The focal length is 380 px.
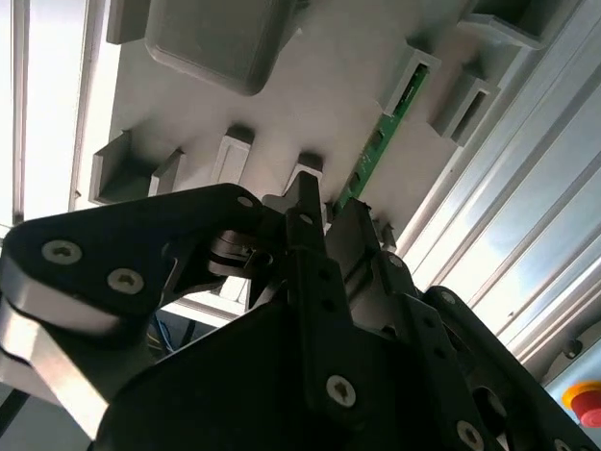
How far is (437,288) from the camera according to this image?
12.5 cm

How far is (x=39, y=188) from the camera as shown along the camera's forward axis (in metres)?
0.275

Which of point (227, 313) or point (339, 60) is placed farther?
point (227, 313)

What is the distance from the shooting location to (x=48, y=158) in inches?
10.29

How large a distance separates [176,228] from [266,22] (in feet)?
0.168

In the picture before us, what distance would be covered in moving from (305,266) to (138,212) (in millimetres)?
42

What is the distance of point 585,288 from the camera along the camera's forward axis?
299mm

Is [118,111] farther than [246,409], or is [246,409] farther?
[118,111]

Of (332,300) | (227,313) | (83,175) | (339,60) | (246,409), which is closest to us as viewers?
(246,409)

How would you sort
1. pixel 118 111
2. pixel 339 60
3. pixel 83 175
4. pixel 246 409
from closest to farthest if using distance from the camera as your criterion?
pixel 246 409 < pixel 339 60 < pixel 118 111 < pixel 83 175

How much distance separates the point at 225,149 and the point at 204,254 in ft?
0.453

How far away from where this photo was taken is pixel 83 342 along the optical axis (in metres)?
0.069

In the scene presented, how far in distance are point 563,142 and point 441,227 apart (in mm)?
92

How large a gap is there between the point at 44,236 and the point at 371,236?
0.099m

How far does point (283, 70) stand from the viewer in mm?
218

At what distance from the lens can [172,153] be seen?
242 mm

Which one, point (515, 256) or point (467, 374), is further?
point (515, 256)

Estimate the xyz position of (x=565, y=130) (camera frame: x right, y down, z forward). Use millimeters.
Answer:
(166, -59, 235)

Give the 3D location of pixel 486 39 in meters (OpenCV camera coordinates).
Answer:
(0.101, -0.101, 0.204)

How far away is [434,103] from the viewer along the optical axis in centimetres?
22.3

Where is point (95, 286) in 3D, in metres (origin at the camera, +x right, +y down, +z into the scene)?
(-0.037, 0.011, 0.069)

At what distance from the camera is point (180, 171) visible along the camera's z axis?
10.00 inches

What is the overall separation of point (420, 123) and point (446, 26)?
53 mm
